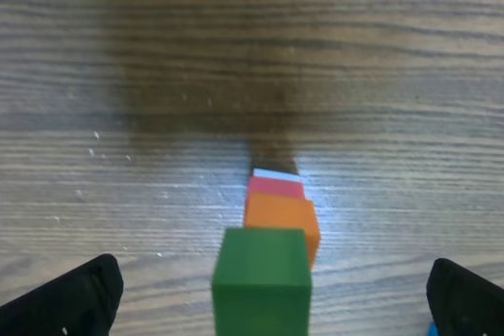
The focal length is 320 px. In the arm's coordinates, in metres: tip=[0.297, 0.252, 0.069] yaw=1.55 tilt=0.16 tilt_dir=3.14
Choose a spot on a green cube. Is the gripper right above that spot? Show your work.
Green cube: pixel (262, 283)
Going straight down, the gripper lands at: (273, 273)
Error right in the image ≈ -0.002 m
Error up in the image ≈ 0.012 m (measured in the arm's xy plane; from this camera angle, the point appears below the landing spot)
Image right, in the arm's axes = (cos(yaw), sin(yaw)) = (cos(1.55), sin(1.55)) = (0.021, 1.000)
Image up, in the arm's axes = (-sin(yaw), cos(yaw)) = (-1.000, 0.021)
Move = error right × image right + error up × image up = -0.002 × (0.021, 1.000) + 0.012 × (-1.000, 0.021) = (-0.012, -0.002) m
Goal = tip + move = (0.297, 0.252) + (-0.012, -0.002) = (0.285, 0.250) m
Length of the move = √((-0.012)² + (-0.002)²) = 0.012 m
Lined up (within 0.02 m)? 0.012 < 0.02, so yes
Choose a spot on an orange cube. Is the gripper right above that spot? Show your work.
Orange cube: pixel (289, 220)
Going straight down, the gripper lands at: (273, 273)
Error right in the image ≈ 0.005 m
Error up in the image ≈ 0.012 m
Image right, in the arm's axes = (cos(yaw), sin(yaw)) = (cos(1.55), sin(1.55)) = (0.021, 1.000)
Image up, in the arm's axes = (-sin(yaw), cos(yaw)) = (-1.000, 0.021)
Move = error right × image right + error up × image up = 0.005 × (0.021, 1.000) + 0.012 × (-1.000, 0.021) = (-0.012, 0.005) m
Goal = tip + move = (0.297, 0.252) + (-0.012, 0.005) = (0.285, 0.257) m
Length of the move = √((-0.012)² + 0.005²) = 0.013 m
Lined up (within 0.02 m)? 0.013 < 0.02, so yes
